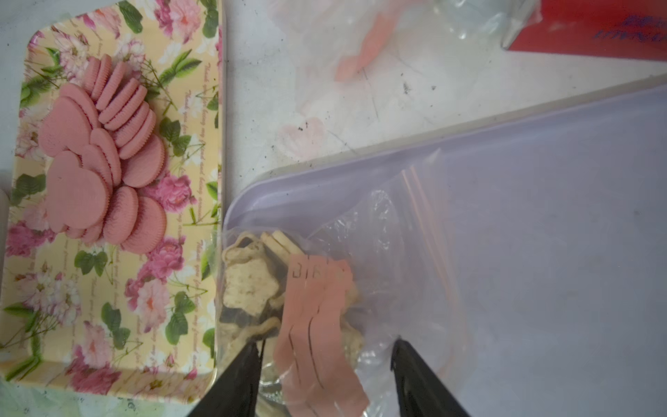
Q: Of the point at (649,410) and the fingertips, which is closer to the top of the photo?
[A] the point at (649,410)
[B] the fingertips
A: B
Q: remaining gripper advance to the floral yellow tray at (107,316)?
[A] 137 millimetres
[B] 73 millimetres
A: B
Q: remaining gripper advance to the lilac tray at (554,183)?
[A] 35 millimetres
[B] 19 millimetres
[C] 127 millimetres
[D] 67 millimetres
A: D
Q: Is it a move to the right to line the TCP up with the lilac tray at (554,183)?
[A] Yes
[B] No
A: A
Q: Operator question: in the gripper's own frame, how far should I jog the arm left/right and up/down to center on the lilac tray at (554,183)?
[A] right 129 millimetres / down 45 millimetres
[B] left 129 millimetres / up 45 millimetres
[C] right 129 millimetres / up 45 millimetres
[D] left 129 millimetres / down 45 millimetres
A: C
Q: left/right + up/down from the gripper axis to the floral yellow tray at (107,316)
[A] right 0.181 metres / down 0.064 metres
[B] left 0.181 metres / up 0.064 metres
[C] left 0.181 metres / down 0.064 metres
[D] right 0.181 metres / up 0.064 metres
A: C
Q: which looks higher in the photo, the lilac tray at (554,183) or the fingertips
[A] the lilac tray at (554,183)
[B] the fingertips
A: A
